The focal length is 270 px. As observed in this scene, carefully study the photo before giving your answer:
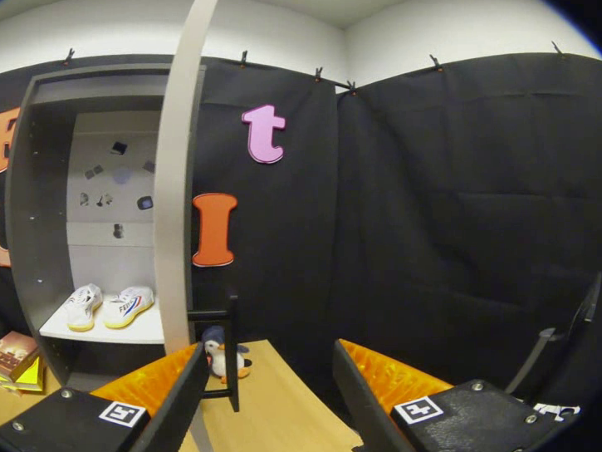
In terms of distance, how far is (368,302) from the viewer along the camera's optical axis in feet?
3.564

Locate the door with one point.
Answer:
(178,173)

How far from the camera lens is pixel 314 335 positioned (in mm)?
1222

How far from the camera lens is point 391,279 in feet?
3.295

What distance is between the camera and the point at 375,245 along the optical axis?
1.068m

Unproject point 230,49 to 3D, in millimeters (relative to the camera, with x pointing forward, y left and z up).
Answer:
(1187, 359, 1151)

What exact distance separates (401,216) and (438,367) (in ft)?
2.207

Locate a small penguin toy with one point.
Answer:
[221,356]

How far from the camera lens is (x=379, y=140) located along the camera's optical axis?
1048 mm

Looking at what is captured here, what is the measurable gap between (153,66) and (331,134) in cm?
87.2

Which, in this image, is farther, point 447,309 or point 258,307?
point 258,307

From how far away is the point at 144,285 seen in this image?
2.195 feet

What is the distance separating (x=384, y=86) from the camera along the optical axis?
0.982 meters

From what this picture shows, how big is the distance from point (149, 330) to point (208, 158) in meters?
0.715

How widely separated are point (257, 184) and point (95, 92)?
725 millimetres

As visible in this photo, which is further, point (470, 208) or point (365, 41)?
point (365, 41)

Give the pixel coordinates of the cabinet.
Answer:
(36, 206)

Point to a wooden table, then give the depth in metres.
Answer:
(281, 422), 0.544 metres

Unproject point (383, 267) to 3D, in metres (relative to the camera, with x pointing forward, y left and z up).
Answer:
(1.037, -0.329, -0.183)

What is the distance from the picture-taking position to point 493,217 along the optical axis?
0.683m

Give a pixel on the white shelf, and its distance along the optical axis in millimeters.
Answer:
(108,331), 423 millimeters

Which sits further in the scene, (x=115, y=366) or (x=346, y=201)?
(x=346, y=201)
